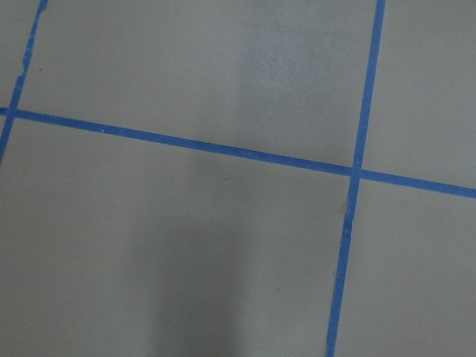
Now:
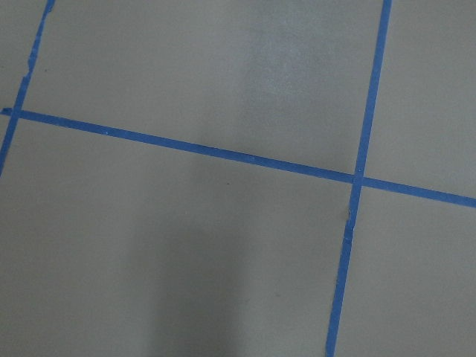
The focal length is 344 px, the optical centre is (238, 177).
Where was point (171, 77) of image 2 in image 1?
[166, 73]
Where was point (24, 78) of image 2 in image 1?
[18, 77]
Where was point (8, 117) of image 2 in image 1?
[4, 117]
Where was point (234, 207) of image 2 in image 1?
[232, 202]
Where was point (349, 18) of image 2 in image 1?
[345, 10]
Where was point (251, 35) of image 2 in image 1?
[246, 29]
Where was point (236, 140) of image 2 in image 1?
[233, 135]
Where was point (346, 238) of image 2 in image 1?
[345, 231]
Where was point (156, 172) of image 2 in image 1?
[153, 169]
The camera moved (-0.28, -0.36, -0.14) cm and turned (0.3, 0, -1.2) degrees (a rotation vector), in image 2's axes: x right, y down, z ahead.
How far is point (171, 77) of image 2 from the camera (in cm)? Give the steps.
Match in image 1: (166, 73)
Lens distortion: small
With the camera's turn undone = (166, 73) rotated by (-0.3, 0, 1.2) degrees = (168, 73)
Disparity in y = 73 − 77 = -4 px, too small to triangulate
Depth by eye ≈ 40.1 cm
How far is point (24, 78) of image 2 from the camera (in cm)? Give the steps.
Match in image 1: (18, 77)
Lens distortion: small
With the camera's turn undone = (18, 77) rotated by (-0.3, 0, 1.2) degrees = (20, 74)
Disparity in x = 20 − 24 = -4 px, too small to triangulate
Depth by eye ≈ 40.6 cm
